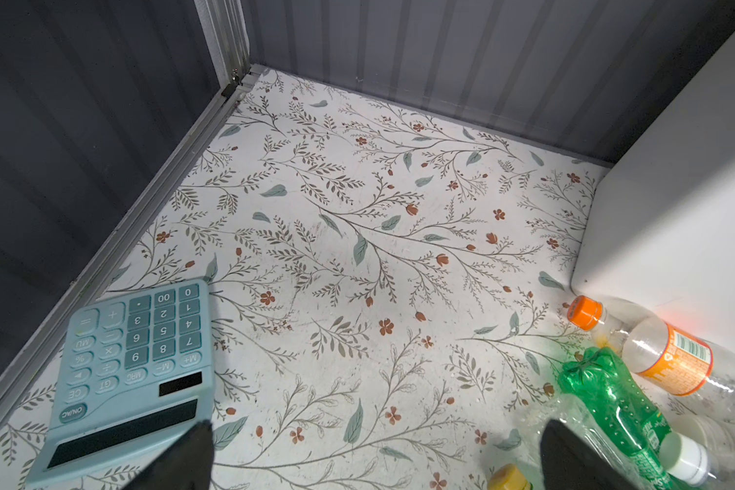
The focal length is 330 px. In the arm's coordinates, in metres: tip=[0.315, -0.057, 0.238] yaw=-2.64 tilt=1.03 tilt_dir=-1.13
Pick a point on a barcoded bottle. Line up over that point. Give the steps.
Barcoded bottle: at (696, 369)
Spot straight below the gripper: (345, 465)
Offset right in the picture ~ 0.313 m
Offset up in the picture ~ 0.065 m
Picture right, in the arm's axes = (cos(yaw), sin(yaw)) = (cos(-2.64), sin(-2.64)) = (-0.877, -0.481)
Picture up, in the arm's axes = (-sin(yaw), cos(yaw)) = (0.481, -0.877)
Move = offset right * picture right + offset up * picture up = 0.313 * (-0.877, -0.481) + 0.065 * (0.481, -0.877) = (-0.243, -0.208) m
New position = tip + move = (0.315, -0.057) + (-0.243, -0.208) = (0.072, -0.265) m
Distance to move = sqrt((-0.243)**2 + (-0.208)**2) = 0.320 m
Lined up to begin with (within 0.02 m)? 0.320 >= 0.02, so no
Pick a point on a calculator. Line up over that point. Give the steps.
Calculator: at (135, 383)
Spot straight below the gripper: (345, 465)
Offset right in the picture ~ -0.176 m
Offset up in the picture ~ 0.055 m
Picture right, in the arm's axes = (cos(yaw), sin(yaw)) = (cos(-2.64), sin(-2.64)) = (-0.877, -0.481)
Picture up, in the arm's axes = (-sin(yaw), cos(yaw)) = (0.481, -0.877)
Move = offset right * picture right + offset up * picture up = -0.176 * (-0.877, -0.481) + 0.055 * (0.481, -0.877) = (0.181, 0.036) m
New position = tip + move = (0.315, -0.057) + (0.181, 0.036) = (0.496, -0.021) m
Distance to move = sqrt(0.181**2 + 0.036**2) = 0.185 m
Lined up to begin with (within 0.02 m)? 0.185 >= 0.02, so no
